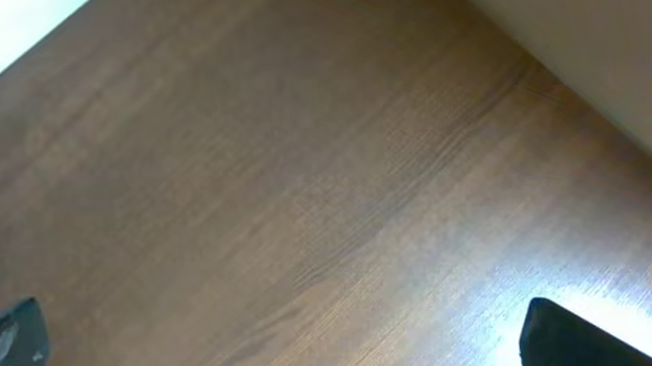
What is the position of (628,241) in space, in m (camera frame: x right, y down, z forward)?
(0.305, 0.058, 0.490)

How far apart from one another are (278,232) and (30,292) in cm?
26.1

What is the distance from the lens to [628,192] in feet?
1.635

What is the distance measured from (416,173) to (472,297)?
134 millimetres

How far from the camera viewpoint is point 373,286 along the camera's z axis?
468 mm

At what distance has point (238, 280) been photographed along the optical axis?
461 mm

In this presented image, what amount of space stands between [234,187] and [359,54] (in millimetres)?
203

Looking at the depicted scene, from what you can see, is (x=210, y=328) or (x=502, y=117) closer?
(x=210, y=328)

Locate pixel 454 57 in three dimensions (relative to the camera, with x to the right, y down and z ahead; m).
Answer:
(0.142, -0.141, 0.514)

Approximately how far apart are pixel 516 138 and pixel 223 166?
0.313m

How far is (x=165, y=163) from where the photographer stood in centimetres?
47.7

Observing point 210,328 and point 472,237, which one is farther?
point 472,237

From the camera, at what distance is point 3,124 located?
47.5 centimetres

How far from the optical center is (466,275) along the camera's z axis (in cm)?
47.5

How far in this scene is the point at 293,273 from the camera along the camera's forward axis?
46.5 cm

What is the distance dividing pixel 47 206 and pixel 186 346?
210 mm

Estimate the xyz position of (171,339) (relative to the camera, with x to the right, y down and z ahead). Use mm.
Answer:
(-154, 155, 449)

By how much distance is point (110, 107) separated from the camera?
48.4 centimetres

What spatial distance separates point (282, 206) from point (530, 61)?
0.318 meters

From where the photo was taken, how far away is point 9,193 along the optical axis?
1.519ft
